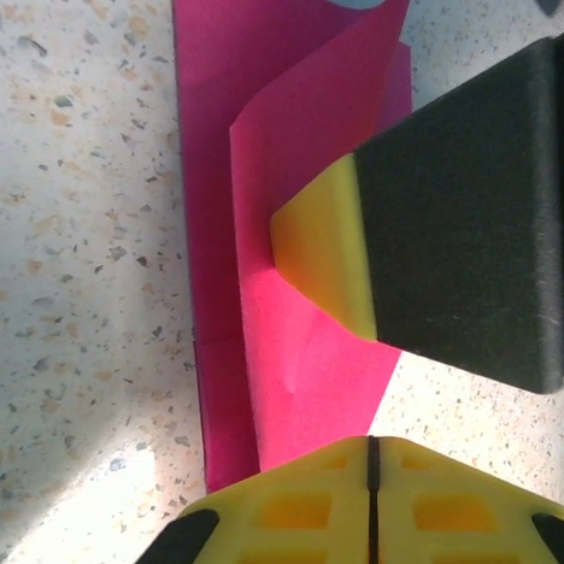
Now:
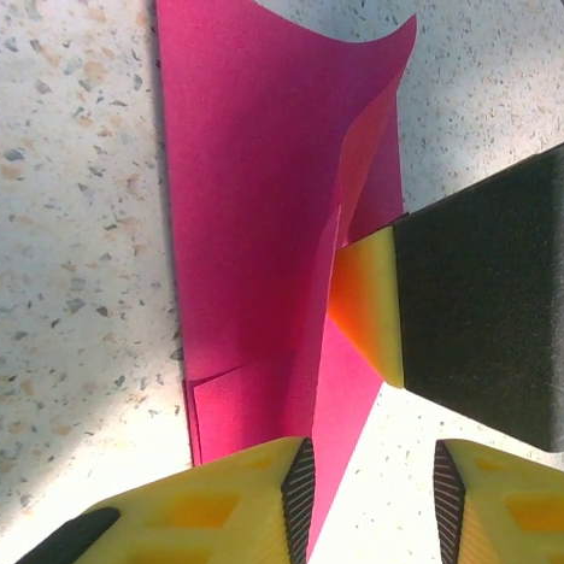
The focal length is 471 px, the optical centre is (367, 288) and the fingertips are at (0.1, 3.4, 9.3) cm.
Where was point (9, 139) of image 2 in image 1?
[59, 85]
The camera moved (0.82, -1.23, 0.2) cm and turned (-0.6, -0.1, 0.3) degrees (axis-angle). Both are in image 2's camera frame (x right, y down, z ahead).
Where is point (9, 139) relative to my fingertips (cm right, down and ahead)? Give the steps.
Same point in image 1: (59, 85)
Lens distortion: small
With the camera's turn undone = (59, 85) rotated by (0.6, 0.1, -0.3) degrees = (58, 81)
Shift in y = 81 - 139 = -58 px
Pixels from centre = 81 - 288 = -207 px
Depth = (focal length * move down - pixels from centre * move ahead) / shift = (471 * (-1.23) - (-207) * 0.2) / (-58) = (-579.33 - (-41.4)) / (-58) = -537.93 / (-58) = 9.3 cm
Right of the camera ≈ -7.2 cm
Down from the camera ≈ -3.0 cm
Offset = (right, down, depth) - fingertips = (-7.2, -3.0, 9.3) - (0.1, 3.4, 9.3) = (-7.3, -6.4, 0.0) cm
Between the fingers? no
